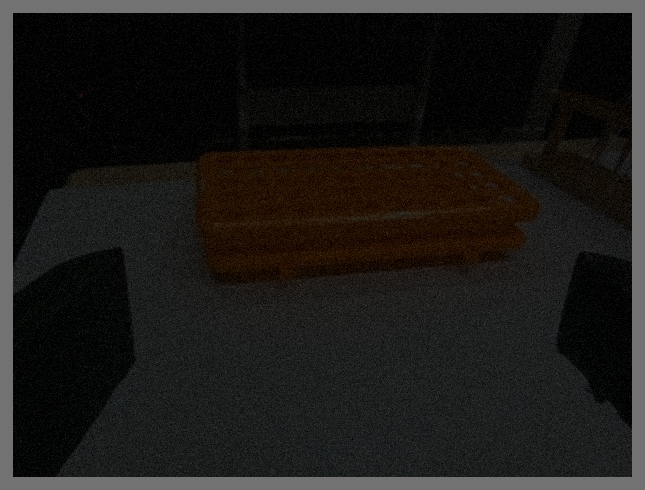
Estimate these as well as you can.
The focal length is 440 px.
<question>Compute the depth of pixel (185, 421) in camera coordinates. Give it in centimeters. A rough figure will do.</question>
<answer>approximately 20 centimetres</answer>
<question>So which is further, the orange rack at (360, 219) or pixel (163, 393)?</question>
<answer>the orange rack at (360, 219)</answer>
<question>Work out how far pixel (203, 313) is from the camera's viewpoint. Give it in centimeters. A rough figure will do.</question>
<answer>approximately 27 centimetres</answer>
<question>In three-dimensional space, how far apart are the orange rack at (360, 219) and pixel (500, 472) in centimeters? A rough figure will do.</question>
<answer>approximately 16 centimetres</answer>
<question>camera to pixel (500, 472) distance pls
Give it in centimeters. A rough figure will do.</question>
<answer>approximately 20 centimetres</answer>
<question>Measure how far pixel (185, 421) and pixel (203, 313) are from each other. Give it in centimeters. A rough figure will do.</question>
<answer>approximately 8 centimetres</answer>
